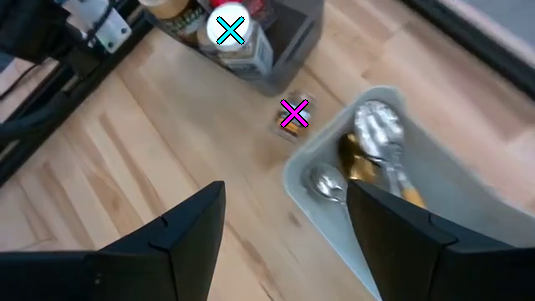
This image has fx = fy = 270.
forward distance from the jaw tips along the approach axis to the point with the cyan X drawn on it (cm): 19.4
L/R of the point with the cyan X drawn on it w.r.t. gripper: left
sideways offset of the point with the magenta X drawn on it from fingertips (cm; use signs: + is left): -2.1
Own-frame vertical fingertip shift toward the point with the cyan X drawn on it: up
